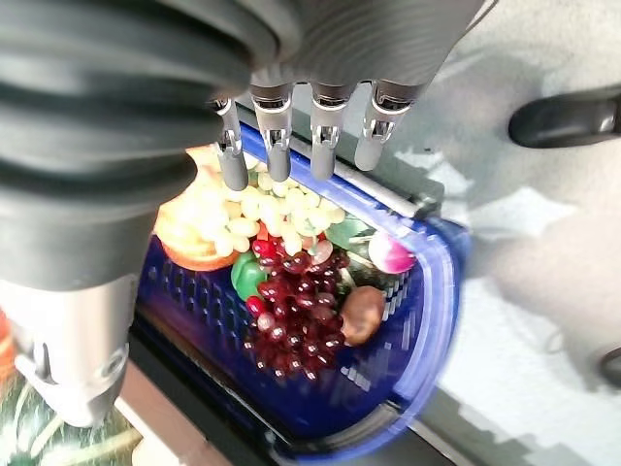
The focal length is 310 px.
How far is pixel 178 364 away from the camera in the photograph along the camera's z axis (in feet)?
1.28

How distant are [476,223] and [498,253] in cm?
6.4

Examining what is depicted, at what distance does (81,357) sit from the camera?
0.07 m

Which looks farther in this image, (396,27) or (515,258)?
(515,258)

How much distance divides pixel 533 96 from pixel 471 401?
568 millimetres

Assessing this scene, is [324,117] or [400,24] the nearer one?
[400,24]

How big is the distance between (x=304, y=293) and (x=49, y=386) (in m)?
0.37

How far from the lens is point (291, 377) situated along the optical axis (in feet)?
1.40

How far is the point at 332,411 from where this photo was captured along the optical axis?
38.3cm

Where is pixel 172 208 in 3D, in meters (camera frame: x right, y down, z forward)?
(-0.155, -0.051, 0.382)

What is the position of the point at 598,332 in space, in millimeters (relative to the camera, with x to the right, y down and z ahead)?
(497, 136, 504)

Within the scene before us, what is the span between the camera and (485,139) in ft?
1.60

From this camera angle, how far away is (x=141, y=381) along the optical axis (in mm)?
349

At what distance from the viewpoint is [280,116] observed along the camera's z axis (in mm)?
141

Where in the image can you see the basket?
[427, 321]

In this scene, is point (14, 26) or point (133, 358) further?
point (133, 358)

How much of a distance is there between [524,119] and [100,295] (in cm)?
56.6

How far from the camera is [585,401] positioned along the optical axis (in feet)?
1.78
